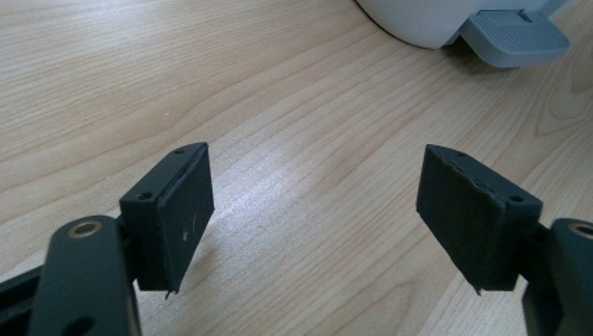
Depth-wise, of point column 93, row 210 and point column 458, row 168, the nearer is point column 458, row 168.
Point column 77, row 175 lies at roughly 13 cm from the camera.
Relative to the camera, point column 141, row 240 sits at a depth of 7 cm.
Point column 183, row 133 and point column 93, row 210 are 5 cm apart.
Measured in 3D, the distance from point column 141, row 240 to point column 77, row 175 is 8 cm.
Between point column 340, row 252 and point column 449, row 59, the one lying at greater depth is point column 449, row 59.
